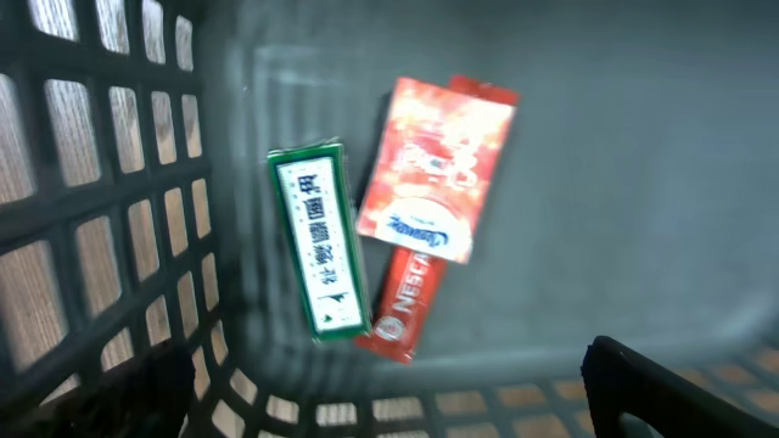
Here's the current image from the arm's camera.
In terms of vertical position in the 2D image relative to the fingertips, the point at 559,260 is further up.
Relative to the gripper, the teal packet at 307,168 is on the left.
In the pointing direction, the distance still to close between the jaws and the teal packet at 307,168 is 9.6 centimeters.
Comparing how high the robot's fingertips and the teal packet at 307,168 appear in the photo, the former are lower.
